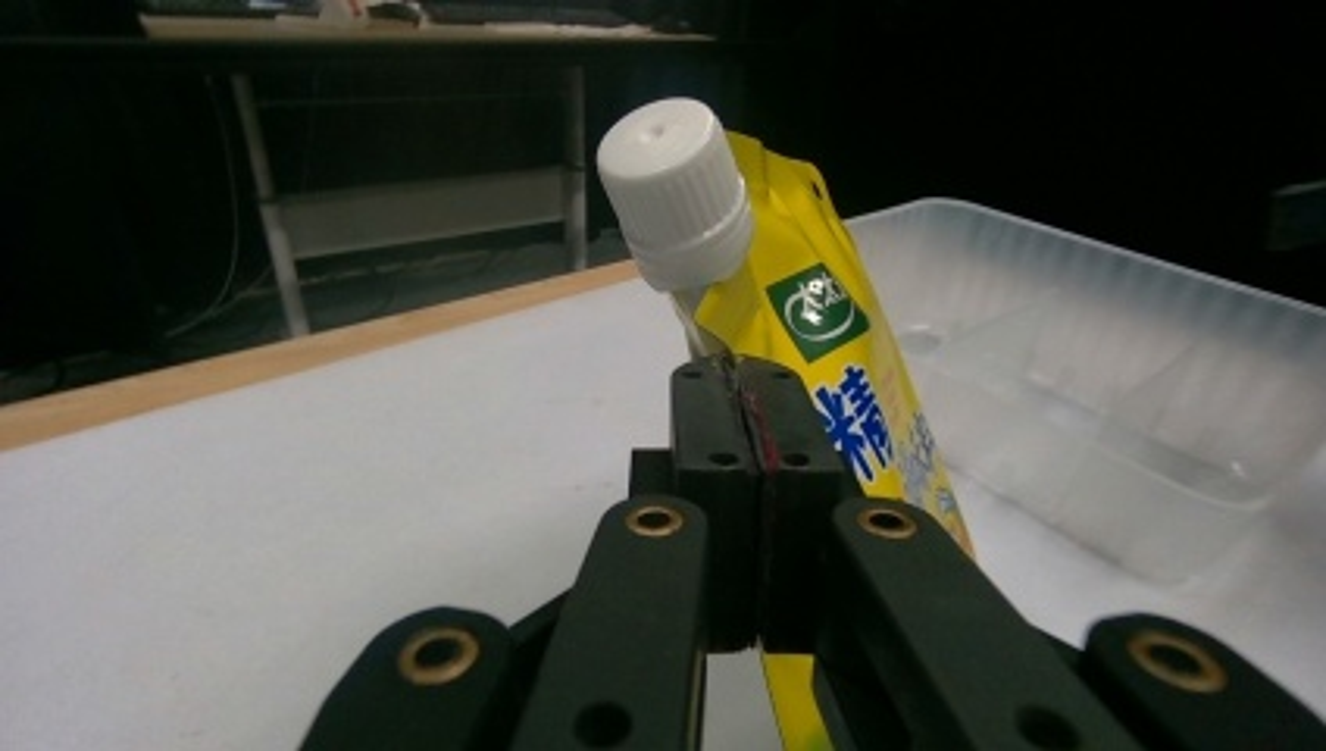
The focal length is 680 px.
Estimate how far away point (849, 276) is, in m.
0.160
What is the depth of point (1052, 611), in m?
0.274
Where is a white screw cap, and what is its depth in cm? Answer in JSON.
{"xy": [680, 189], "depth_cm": 11.5}
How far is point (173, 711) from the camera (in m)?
0.216
